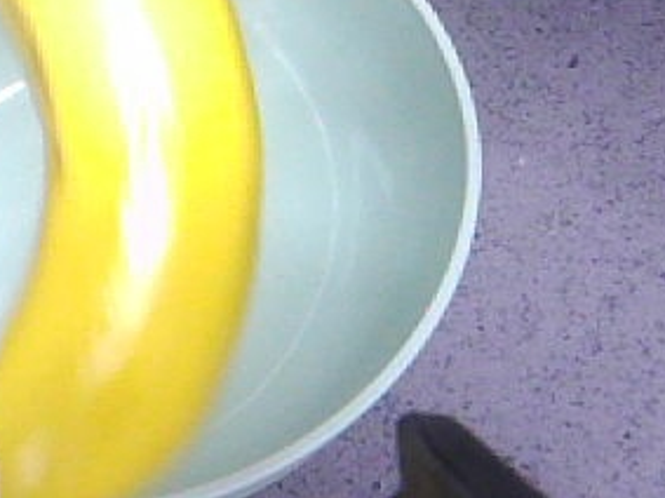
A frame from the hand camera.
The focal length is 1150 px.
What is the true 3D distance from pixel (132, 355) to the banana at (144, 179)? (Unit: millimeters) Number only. 26
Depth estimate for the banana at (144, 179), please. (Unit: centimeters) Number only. 16.4
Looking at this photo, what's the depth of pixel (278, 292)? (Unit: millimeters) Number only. 342
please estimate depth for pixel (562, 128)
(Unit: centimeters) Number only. 41.2
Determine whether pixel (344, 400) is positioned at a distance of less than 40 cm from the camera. Yep.
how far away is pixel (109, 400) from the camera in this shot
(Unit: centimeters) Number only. 17.0
